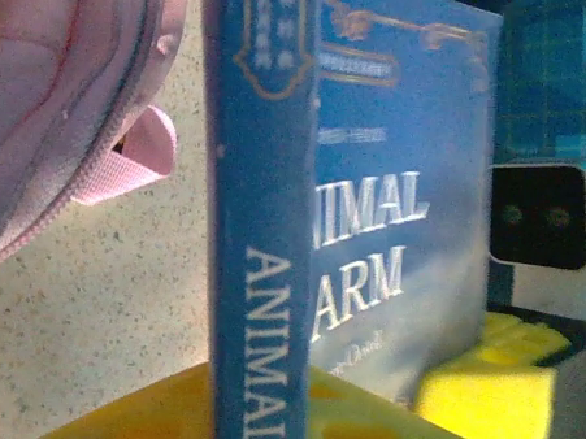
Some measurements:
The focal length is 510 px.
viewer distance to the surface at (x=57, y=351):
214 millimetres
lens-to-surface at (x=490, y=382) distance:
150 millimetres
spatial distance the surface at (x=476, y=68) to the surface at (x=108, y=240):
178 millimetres
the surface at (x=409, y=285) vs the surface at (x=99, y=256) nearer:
The surface at (x=409, y=285)
